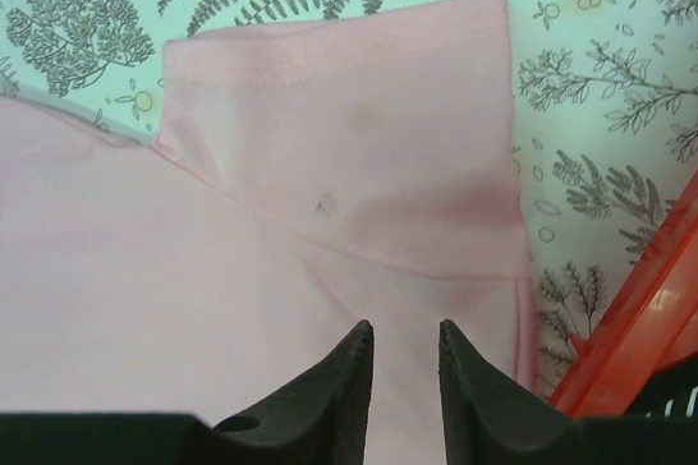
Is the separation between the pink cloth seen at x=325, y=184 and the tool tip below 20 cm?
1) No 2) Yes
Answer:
2
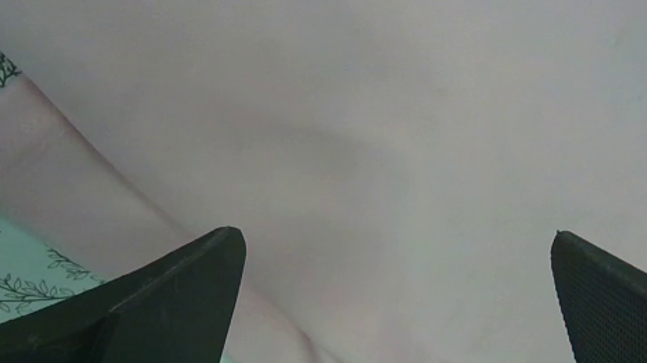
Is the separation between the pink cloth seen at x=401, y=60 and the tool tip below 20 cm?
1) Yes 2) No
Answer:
1
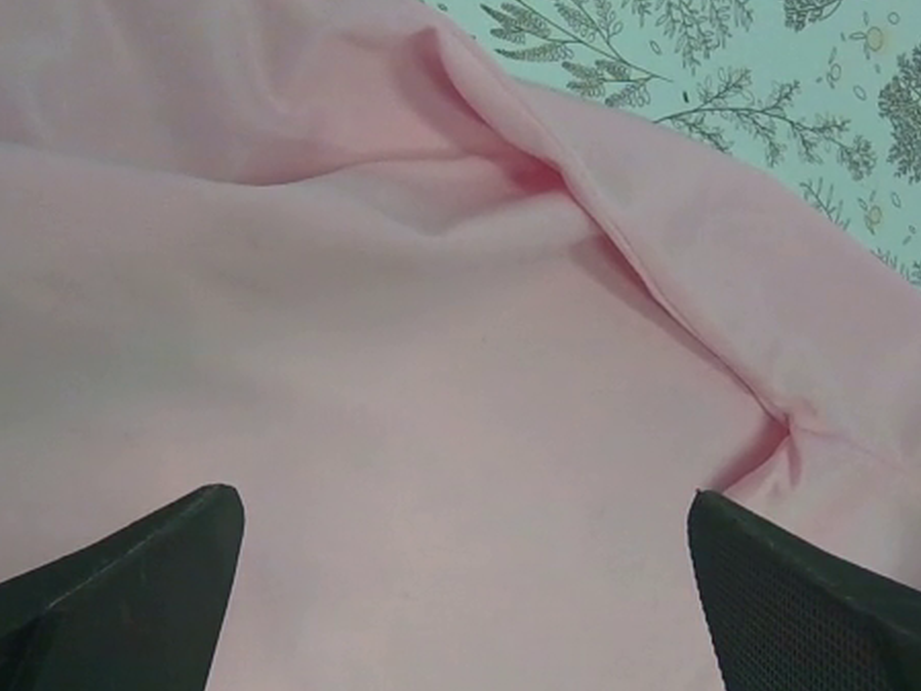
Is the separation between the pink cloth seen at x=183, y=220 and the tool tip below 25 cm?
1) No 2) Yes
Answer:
2
